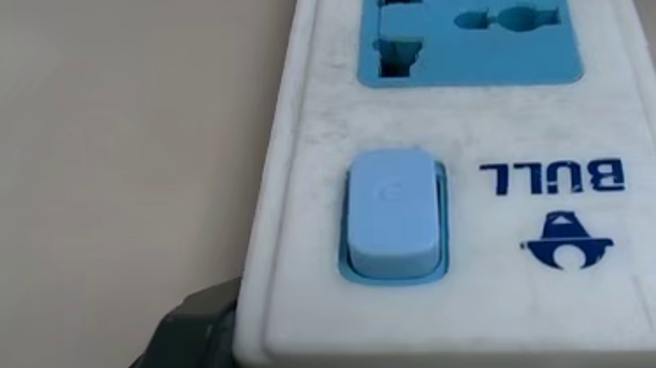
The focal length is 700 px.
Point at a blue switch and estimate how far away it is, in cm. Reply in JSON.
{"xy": [393, 212], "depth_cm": 8.1}
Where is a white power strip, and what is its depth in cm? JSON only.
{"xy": [482, 294], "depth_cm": 7.7}
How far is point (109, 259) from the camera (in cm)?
12.1
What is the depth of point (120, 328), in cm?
11.2
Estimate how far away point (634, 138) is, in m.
0.09
